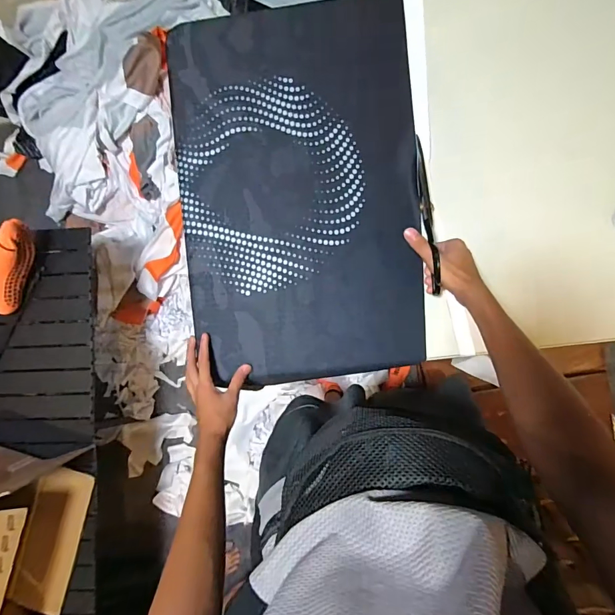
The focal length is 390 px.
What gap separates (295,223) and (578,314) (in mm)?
461

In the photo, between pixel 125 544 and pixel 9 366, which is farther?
pixel 125 544

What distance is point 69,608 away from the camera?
1.01 metres

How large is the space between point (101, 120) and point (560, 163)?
1.23 m

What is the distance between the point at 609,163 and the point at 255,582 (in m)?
0.72

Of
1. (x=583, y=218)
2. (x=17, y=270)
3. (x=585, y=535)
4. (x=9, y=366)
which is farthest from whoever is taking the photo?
(x=9, y=366)

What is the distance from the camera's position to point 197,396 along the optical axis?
0.59m

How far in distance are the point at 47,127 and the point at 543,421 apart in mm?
1652

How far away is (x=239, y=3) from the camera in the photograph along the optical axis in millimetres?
1200

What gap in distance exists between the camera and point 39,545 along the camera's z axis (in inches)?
39.82

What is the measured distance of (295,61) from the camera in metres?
0.61

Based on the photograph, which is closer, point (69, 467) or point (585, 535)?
point (585, 535)

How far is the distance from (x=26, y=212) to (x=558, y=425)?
6.078 feet

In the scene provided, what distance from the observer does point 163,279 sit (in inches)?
50.51

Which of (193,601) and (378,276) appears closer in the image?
(193,601)

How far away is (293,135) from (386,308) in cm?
31.7

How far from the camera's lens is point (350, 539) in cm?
32.3

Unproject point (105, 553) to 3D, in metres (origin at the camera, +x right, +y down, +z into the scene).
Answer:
(-0.695, 0.844, 1.405)

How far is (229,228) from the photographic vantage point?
24.54 inches

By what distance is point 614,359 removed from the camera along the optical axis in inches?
50.72

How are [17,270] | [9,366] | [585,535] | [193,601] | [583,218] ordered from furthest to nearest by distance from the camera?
[9,366] → [17,270] → [583,218] → [193,601] → [585,535]

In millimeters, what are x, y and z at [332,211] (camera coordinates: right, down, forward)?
(41, -155, 609)

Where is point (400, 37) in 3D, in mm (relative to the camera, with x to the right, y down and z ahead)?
(148, -430, 587)
